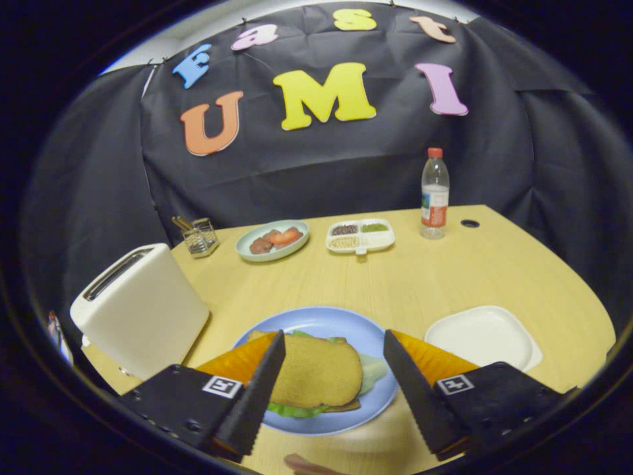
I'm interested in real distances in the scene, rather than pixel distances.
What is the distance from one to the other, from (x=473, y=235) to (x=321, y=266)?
381mm

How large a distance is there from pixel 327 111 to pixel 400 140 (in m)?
0.298

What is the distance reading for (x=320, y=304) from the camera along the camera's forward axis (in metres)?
0.318

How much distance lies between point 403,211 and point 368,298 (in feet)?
1.439

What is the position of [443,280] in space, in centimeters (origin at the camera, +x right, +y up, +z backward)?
(21.3, -8.2, -30.6)

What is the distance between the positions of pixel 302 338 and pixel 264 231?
0.481m

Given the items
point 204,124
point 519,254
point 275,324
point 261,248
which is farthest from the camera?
point 204,124

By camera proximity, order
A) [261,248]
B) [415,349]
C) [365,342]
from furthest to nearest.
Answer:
[261,248], [365,342], [415,349]

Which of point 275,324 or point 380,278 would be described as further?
point 380,278

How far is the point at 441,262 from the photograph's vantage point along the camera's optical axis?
35.5cm

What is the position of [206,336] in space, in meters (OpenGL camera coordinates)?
(-0.186, -0.180, -0.276)

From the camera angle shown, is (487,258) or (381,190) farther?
(381,190)

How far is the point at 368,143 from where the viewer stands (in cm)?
68.2

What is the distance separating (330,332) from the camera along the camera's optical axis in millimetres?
243

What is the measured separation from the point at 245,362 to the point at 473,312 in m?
0.281

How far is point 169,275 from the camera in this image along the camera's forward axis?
0.826ft

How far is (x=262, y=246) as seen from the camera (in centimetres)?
54.8

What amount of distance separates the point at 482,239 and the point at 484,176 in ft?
1.571

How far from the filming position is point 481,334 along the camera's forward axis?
174mm

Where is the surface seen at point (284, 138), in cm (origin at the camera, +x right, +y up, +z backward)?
(-13.1, 42.8, -72.0)

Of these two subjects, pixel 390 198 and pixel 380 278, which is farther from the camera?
pixel 390 198

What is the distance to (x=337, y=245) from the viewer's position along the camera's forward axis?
0.476m

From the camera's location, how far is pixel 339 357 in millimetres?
175
